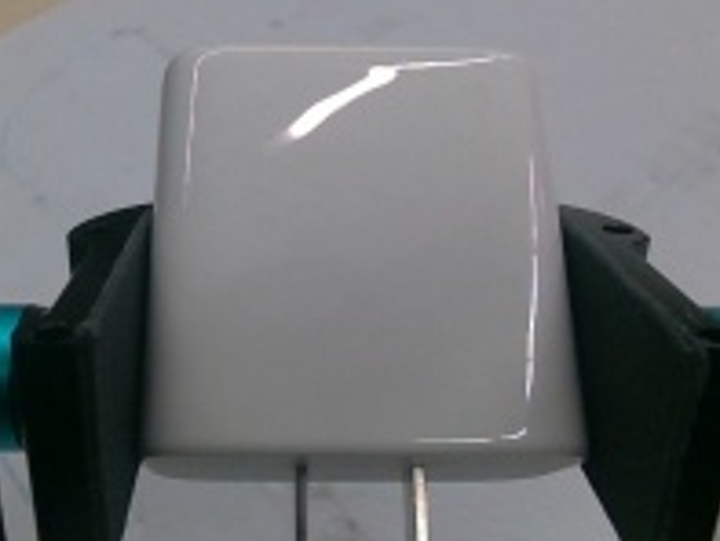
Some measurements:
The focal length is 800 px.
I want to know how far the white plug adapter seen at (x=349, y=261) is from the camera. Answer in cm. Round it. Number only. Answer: 9
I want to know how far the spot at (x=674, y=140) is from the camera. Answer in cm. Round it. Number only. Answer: 27
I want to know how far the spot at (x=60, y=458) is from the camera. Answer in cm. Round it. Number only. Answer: 8
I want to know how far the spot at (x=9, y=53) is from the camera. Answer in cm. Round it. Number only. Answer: 28
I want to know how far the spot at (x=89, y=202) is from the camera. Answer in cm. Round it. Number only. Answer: 25
